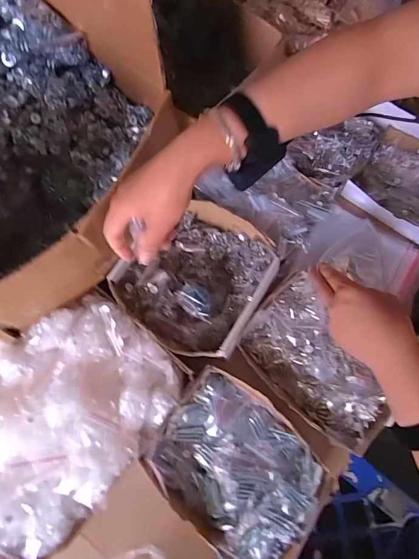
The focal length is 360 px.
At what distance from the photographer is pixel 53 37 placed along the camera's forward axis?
481mm

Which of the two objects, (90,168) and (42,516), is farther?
(90,168)

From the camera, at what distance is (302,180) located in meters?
0.618

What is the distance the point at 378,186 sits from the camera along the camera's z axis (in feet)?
2.109

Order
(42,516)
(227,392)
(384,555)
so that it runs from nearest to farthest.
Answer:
1. (42,516)
2. (227,392)
3. (384,555)

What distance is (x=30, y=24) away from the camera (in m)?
0.467

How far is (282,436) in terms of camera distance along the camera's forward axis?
0.527 m

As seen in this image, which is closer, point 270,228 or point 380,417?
point 380,417

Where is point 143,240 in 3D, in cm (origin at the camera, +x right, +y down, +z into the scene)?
(-6.9, -4.3, 39.3)

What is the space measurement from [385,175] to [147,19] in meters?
0.492

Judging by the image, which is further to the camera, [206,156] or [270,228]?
[270,228]

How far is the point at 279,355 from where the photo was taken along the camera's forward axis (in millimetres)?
572

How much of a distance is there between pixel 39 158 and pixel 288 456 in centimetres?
55.9

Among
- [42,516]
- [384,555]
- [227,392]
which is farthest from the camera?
[384,555]

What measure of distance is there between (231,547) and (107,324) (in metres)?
0.314

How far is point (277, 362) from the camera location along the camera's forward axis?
0.570 metres

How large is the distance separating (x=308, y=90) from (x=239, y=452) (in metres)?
0.465

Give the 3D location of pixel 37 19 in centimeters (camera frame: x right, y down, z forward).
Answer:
(-23.0, -35.0, 47.3)

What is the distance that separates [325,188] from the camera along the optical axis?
1.997ft

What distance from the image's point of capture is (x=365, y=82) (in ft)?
1.030

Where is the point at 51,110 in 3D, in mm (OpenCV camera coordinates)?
(-235, -253, 539)

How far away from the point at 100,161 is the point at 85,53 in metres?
0.156

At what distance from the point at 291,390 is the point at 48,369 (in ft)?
1.111
